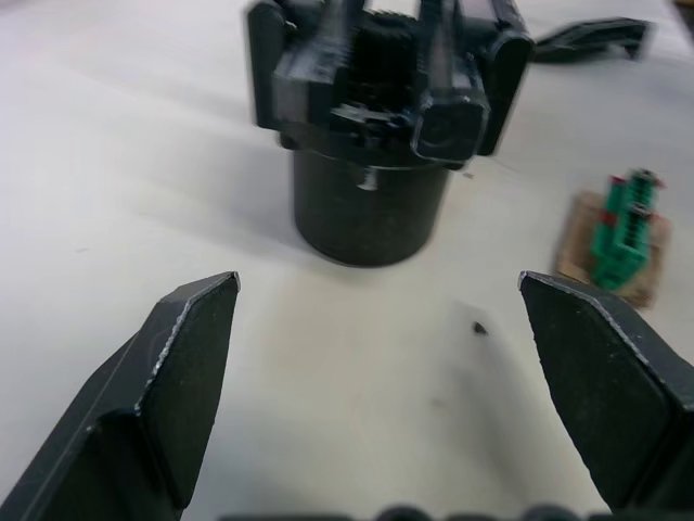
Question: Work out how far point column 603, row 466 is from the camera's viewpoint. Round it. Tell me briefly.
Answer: The distance from the camera to point column 603, row 466 is 7 centimetres.

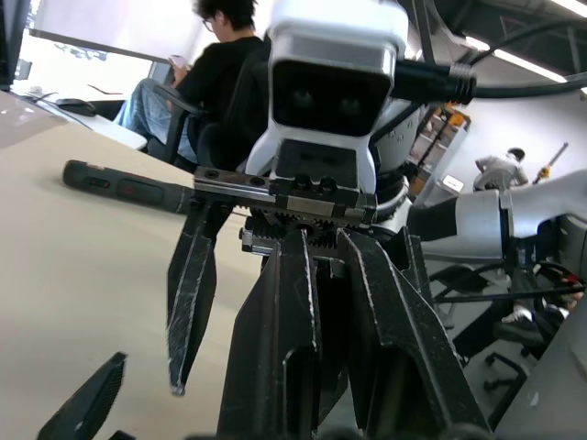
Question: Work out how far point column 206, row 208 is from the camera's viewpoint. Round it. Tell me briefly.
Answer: The distance from the camera to point column 206, row 208 is 14 centimetres.

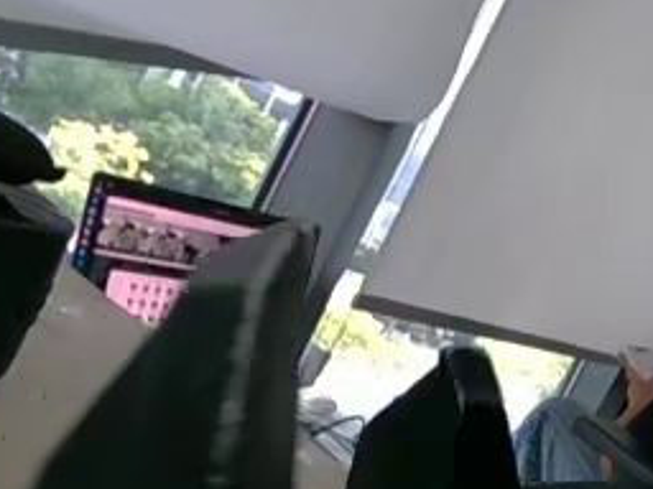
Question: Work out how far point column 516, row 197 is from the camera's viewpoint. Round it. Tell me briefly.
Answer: The distance from the camera to point column 516, row 197 is 141 centimetres.

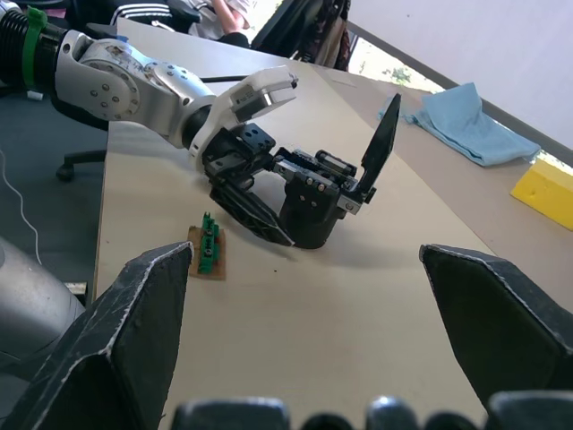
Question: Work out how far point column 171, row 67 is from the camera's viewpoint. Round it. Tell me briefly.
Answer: The distance from the camera to point column 171, row 67 is 29 centimetres.

